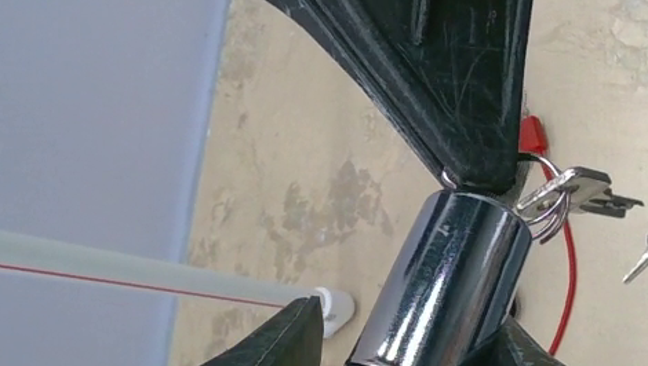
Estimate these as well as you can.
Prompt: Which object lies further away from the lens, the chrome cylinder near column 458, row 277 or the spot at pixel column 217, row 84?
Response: The spot at pixel column 217, row 84.

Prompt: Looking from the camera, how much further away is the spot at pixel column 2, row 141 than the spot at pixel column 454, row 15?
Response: Approx. 59.3 centimeters.

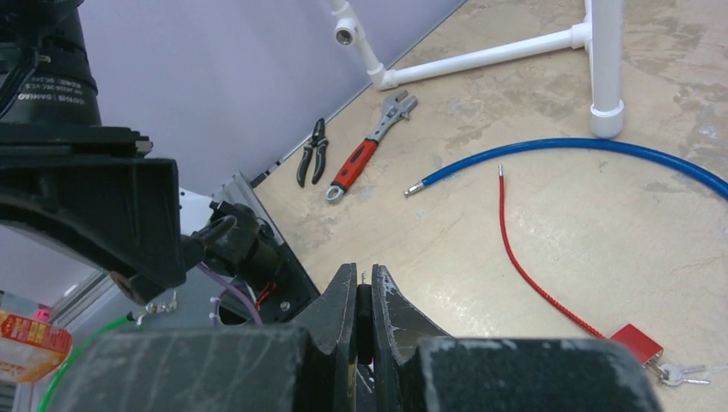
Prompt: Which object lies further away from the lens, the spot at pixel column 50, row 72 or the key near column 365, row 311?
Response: The spot at pixel column 50, row 72.

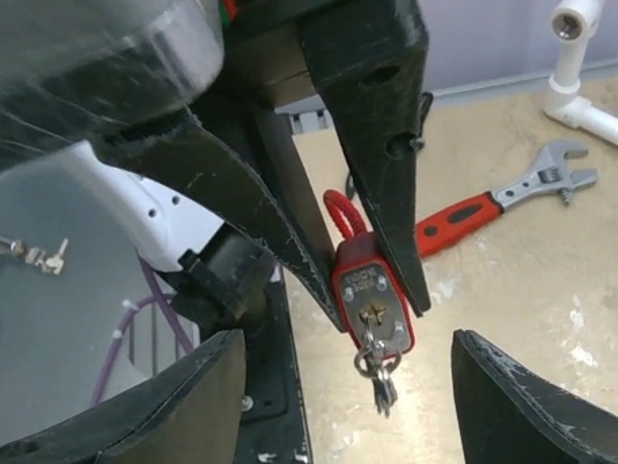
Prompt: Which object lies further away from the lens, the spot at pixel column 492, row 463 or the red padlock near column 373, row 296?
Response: The red padlock near column 373, row 296.

